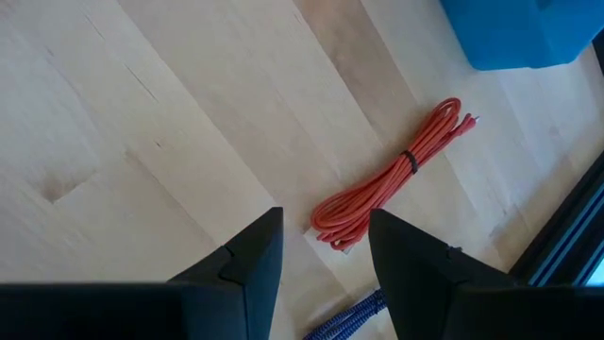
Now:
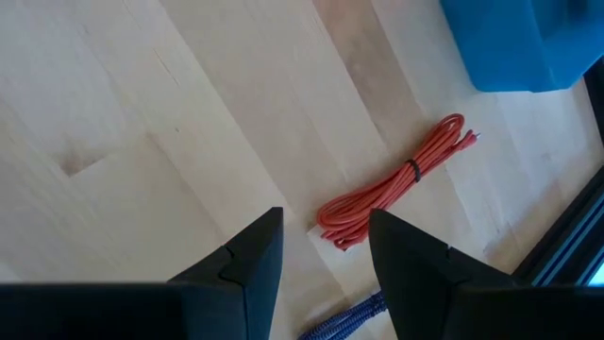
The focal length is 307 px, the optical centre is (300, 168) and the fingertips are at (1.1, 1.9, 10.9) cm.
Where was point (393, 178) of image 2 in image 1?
[388, 172]
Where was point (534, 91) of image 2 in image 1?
[535, 67]
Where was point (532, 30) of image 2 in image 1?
[530, 8]
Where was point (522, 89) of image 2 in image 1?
[522, 66]
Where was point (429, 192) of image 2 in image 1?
[429, 181]
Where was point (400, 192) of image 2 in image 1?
[397, 185]
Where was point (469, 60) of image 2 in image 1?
[464, 39]
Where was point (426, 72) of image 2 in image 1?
[418, 55]
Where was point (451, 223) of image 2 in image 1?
[454, 210]
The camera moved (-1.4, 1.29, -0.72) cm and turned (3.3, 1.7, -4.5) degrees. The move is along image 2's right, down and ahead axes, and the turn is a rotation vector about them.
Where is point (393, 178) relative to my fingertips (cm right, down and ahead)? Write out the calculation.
In image 1: (388, 172)
Lens distortion: small
Without the rotation = (388, 172) rotated by (-3.3, -1.7, 4.5) degrees = (377, 196)
Disparity in y = 196 − 178 = 18 px
Pixels from centre = 196 − 168 = 28 px
Depth = (focal length × move down − pixels from centre × move ahead) / disparity = (307 × 1.29 − 28 × (-0.72)) / 18 = (396.03 − (-20.16)) / 18 = 416.19 / 18 = 23.1 cm
Right of the camera = (x − centre x) × depth / focal length = (393 − 300) × 23.1 / 307 = 7.0 cm
Down from the camera = (y − centre y) × depth / focal length = (178 − 168) × 23.1 / 307 = 0.8 cm
Offset = (right, down, depth) − fingertips = (7.0, 0.8, 23.1) − (1.1, 1.9, 10.9) = (5.9, -1.1, 12.2) cm
Between the fingers? no
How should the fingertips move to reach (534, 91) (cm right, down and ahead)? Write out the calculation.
In image 1: (535, 67)
Lens distortion: small
Without the rotation = (535, 67) rotated by (-3.3, -1.7, 4.5) degrees = (524, 106)
Disparity in y = 106 − 91 = 15 px
Pixels from centre = 106 − 168 = -62 px
Depth = (focal length × move down − pixels from centre × move ahead) / disparity = (307 × 1.29 − (-62) × (-0.72)) / 15 = (396.03 − 44.64) / 15 = 351.39 / 15 = 23.4 cm
Right of the camera ≈ 18.1 cm
Down from the camera ≈ -6.0 cm
Offset = (right, down, depth) − fingertips = (18.1, -6.0, 23.4) − (1.1, 1.9, 10.9) = (17.0, -7.9, 12.5) cm
Between the fingers? no
